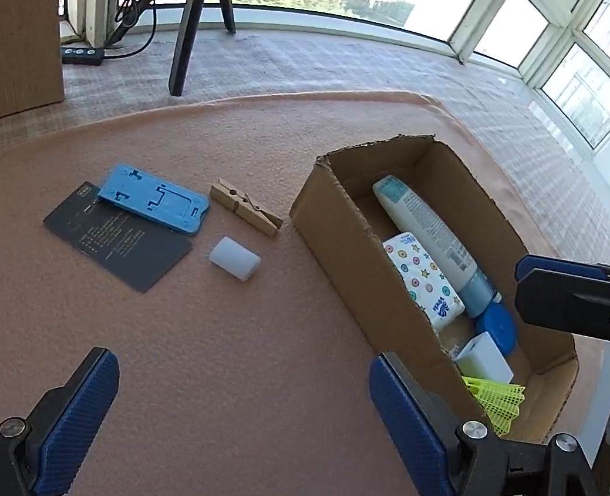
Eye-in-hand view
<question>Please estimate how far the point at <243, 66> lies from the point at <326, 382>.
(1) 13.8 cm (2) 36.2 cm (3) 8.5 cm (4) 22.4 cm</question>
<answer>2</answer>
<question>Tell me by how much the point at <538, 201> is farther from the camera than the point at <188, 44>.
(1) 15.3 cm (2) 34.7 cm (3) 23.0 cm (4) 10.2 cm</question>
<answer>3</answer>
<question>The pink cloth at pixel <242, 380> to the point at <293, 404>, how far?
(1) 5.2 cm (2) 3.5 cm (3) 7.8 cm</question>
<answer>2</answer>
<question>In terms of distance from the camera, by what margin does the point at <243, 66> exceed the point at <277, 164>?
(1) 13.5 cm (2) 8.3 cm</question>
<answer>2</answer>
